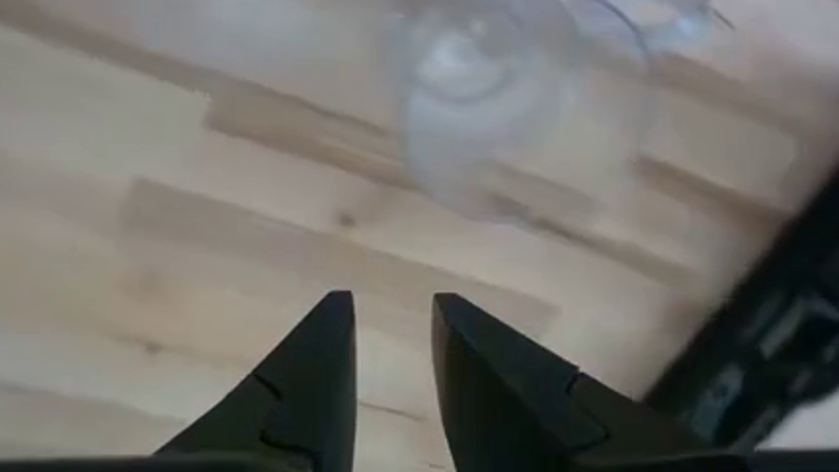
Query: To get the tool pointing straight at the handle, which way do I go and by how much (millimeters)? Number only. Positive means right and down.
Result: [127, -35]
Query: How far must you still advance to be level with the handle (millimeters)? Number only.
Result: 171
